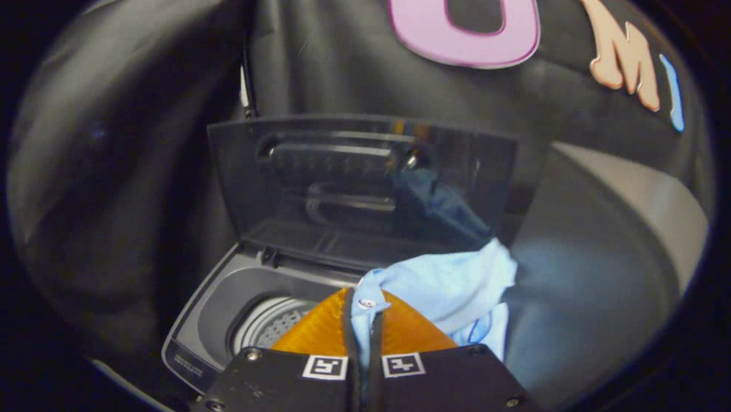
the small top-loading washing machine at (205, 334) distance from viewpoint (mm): 224
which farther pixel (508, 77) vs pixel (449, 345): pixel (508, 77)
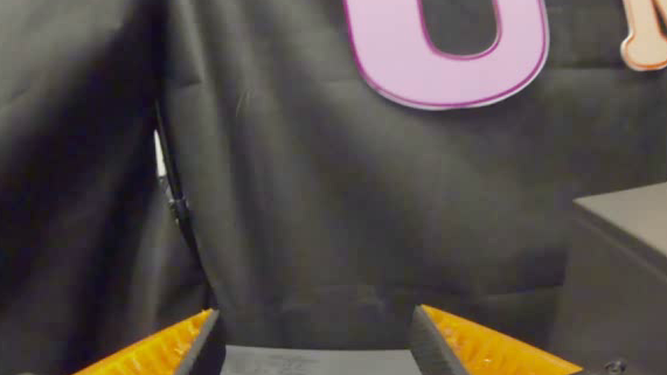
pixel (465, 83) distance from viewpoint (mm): 337
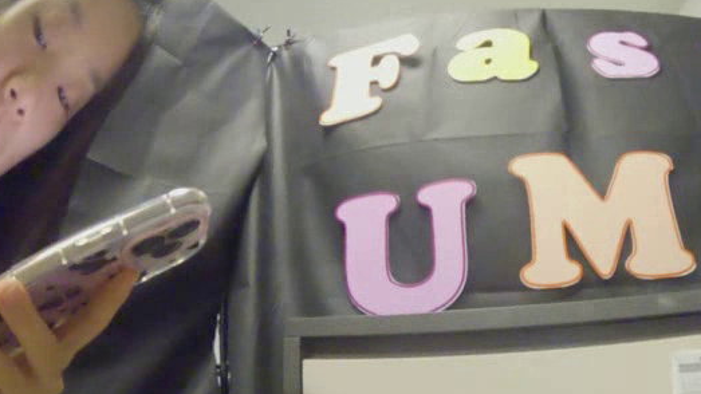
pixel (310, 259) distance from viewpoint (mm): 805
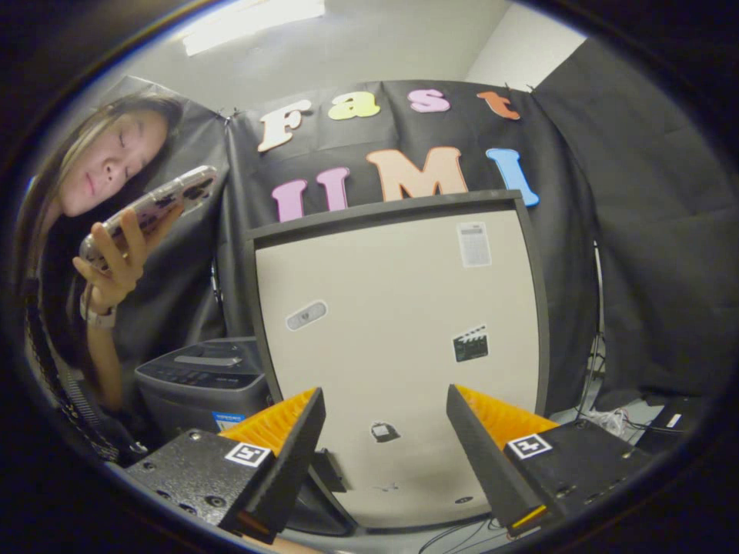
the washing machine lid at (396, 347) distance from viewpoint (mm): 269
